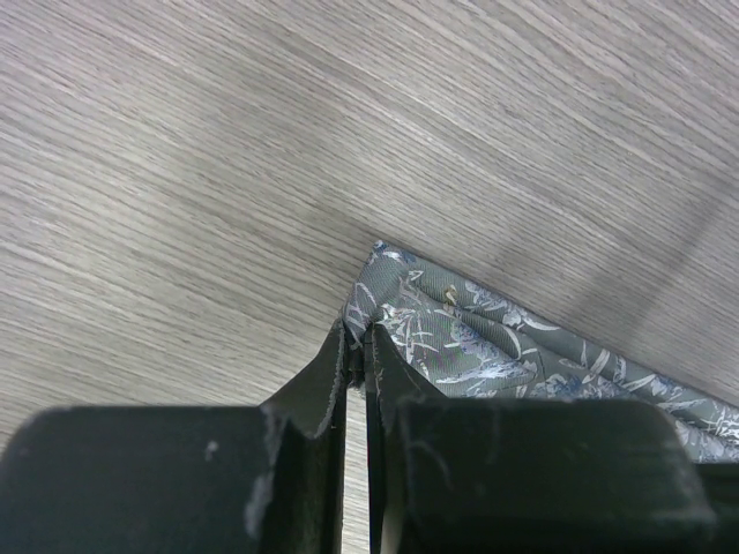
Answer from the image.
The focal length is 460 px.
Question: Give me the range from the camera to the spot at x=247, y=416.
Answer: Approx. 3.4 cm

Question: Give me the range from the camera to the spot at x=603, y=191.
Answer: Approx. 19.0 cm

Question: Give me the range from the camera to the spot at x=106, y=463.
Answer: Approx. 3.1 cm

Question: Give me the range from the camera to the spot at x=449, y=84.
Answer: Approx. 17.0 cm

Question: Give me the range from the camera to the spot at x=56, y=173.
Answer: Approx. 15.6 cm

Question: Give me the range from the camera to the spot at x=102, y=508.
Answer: Approx. 2.9 cm

